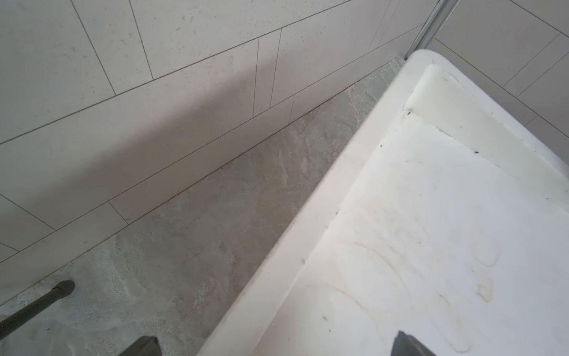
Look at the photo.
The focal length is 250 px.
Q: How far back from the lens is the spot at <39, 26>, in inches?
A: Around 6.7 in.
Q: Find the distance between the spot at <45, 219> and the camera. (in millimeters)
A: Somewhere near 256 mm.
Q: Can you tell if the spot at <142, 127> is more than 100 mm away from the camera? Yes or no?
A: Yes
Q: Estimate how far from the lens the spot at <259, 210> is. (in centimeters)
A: I'd estimate 40.9 cm.
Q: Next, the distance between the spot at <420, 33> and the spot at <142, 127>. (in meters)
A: Somewhere around 0.726 m.
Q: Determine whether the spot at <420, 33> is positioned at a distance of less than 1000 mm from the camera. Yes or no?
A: Yes
